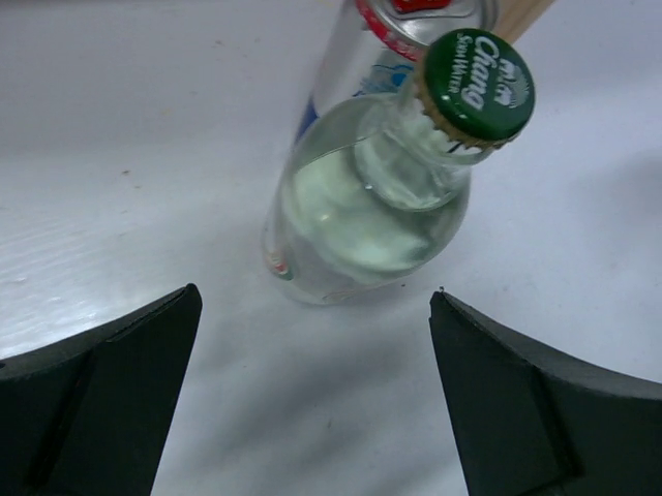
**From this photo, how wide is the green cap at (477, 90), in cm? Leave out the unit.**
2.6

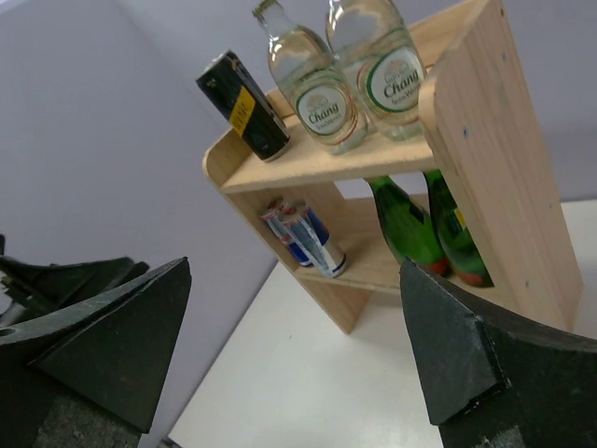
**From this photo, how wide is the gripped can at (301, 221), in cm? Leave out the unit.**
5.2

